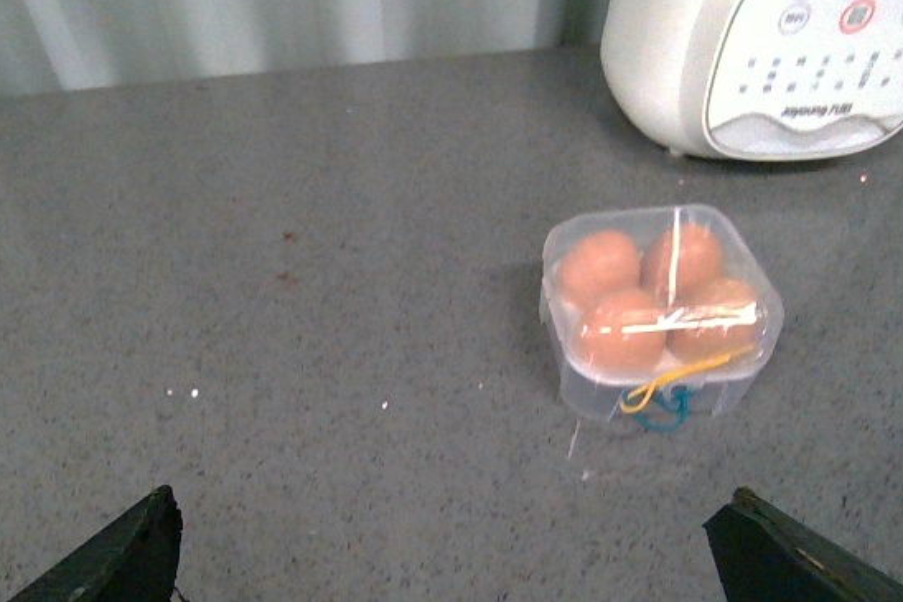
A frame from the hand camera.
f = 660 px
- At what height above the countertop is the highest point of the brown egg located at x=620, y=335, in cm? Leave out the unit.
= 6.0
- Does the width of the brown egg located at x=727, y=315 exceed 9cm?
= No.
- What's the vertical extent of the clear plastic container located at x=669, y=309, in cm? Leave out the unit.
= 6.4
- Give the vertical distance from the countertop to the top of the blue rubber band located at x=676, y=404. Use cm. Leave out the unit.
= 2.7
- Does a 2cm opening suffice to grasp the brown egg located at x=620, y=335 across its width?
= No.
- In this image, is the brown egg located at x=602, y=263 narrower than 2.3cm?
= No.
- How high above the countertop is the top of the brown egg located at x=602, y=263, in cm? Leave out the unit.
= 6.2
